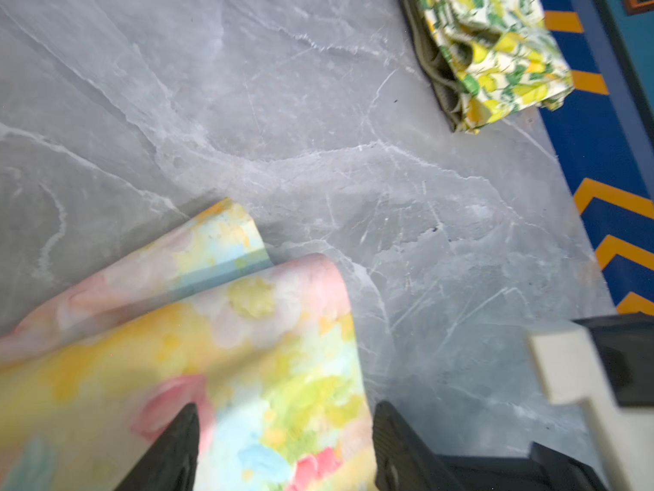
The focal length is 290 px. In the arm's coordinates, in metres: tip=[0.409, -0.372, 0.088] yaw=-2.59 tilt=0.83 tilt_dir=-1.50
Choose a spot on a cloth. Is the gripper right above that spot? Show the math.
Cloth: at (28, 423)
Where the gripper would land: (250, 394)
Offset right in the picture ≈ -0.079 m
Offset up in the picture ≈ -0.003 m
Picture right, in the arm's axes = (cos(yaw), sin(yaw)) = (cos(-2.59), sin(-2.59)) = (-0.852, -0.524)
Picture up, in the arm's axes = (-sin(yaw), cos(yaw)) = (0.524, -0.852)
Move = offset right × picture right + offset up × picture up = -0.079 × (-0.852, -0.524) + (-0.003) × (0.524, -0.852) = (0.066, 0.044) m
Goal = tip + move = (0.409, -0.372) + (0.066, 0.044) = (0.475, -0.328) m
Distance to move = √(0.066² + 0.044²) = 0.079 m
Lined up (within 0.02 m)? 0.079 ≥ 0.02, so no
